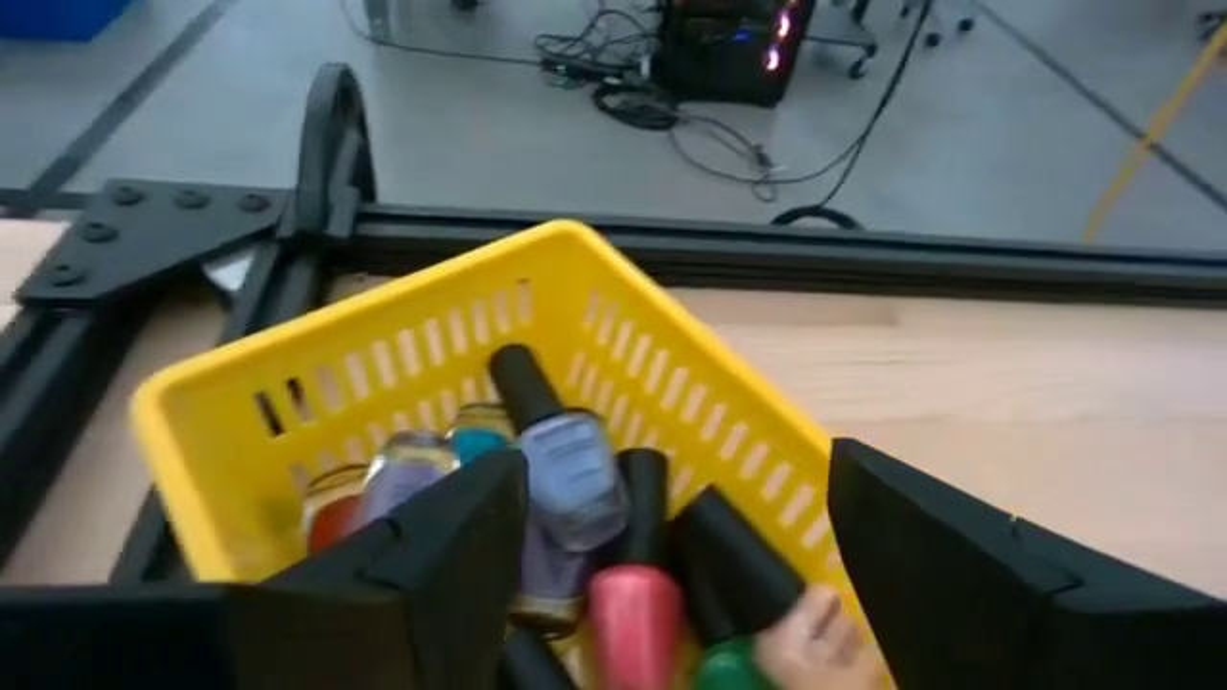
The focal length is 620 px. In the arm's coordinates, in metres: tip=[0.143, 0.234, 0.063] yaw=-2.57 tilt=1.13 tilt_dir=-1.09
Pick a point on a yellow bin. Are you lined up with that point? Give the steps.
Yellow bin: pixel (384, 365)
Going straight down, the gripper lands at: (629, 572)
Offset right in the picture: about -0.064 m
Offset up in the picture: about 0.045 m
Picture right, in the arm's axes = (cos(yaw), sin(yaw)) = (cos(-2.57), sin(-2.57)) = (-0.841, -0.541)
Picture up, in the arm's axes = (-sin(yaw), cos(yaw)) = (0.541, -0.841)
Move = offset right * picture right + offset up * picture up = -0.064 * (-0.841, -0.541) + 0.045 * (0.541, -0.841) = (0.078, -0.003) m
New position = tip + move = (0.143, 0.234) + (0.078, -0.003) = (0.221, 0.231) m
Distance to move = sqrt(0.078^2 + (-0.003)^2) = 0.078 m
Lined up (within 0.02 m)? 0.078 >= 0.02, so no
